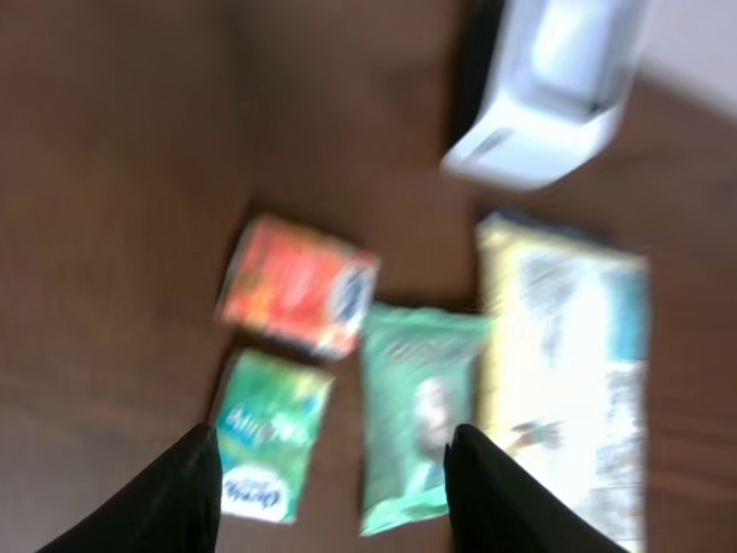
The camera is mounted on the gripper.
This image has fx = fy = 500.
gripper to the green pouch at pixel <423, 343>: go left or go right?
Right

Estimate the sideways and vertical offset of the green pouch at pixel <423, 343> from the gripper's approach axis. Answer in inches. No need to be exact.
Right by 2 inches and down by 3 inches

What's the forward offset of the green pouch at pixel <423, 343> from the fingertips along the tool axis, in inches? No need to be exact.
6 inches

